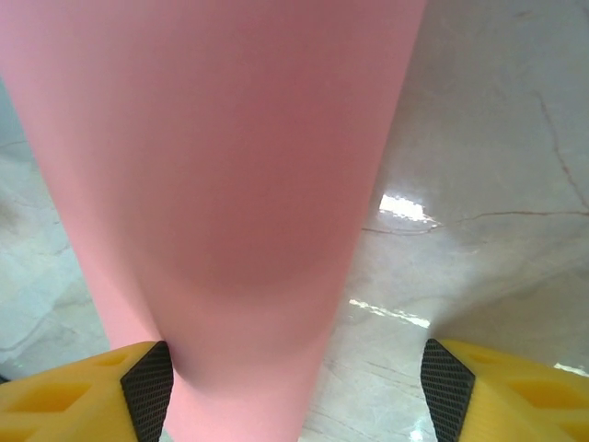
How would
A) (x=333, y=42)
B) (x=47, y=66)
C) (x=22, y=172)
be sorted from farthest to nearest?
(x=22, y=172), (x=47, y=66), (x=333, y=42)

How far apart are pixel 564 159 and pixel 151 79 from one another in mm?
75

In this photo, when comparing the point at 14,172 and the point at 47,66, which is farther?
the point at 14,172

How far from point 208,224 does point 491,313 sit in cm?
6.8

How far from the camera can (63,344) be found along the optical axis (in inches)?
8.57

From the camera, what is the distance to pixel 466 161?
0.215 ft

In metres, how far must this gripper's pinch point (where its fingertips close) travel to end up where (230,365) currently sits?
0.03

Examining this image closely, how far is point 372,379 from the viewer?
0.11m

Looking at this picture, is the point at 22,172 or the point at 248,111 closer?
the point at 248,111

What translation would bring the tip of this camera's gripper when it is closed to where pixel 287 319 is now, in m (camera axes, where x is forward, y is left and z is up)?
(0.004, 0.002, 0.009)

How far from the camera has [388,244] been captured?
8.2 cm

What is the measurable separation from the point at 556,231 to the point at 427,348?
0.130 ft

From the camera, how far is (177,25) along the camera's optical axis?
0.06 m

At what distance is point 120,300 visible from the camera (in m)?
0.12

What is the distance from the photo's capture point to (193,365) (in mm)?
113

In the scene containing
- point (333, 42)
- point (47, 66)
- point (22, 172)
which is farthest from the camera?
point (22, 172)

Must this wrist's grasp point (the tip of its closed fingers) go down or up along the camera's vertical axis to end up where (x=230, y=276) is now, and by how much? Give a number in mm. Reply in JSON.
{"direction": "up", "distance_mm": 21}

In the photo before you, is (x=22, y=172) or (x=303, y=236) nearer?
(x=303, y=236)

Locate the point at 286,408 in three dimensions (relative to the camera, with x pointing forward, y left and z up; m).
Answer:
(0.130, 0.001, -0.067)

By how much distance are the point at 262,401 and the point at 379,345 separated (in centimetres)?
4.9

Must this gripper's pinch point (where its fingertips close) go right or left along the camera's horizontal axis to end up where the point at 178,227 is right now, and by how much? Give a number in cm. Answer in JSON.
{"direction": "left", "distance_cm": 2.9}

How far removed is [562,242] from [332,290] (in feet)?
0.16

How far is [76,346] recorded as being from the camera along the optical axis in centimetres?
21.0

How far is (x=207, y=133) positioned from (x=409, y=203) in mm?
44

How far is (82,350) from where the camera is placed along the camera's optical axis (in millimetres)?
210

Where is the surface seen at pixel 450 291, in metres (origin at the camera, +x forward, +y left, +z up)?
(0.082, -0.037, -0.016)

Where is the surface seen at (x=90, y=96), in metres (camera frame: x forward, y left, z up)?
(0.077, 0.043, 0.027)
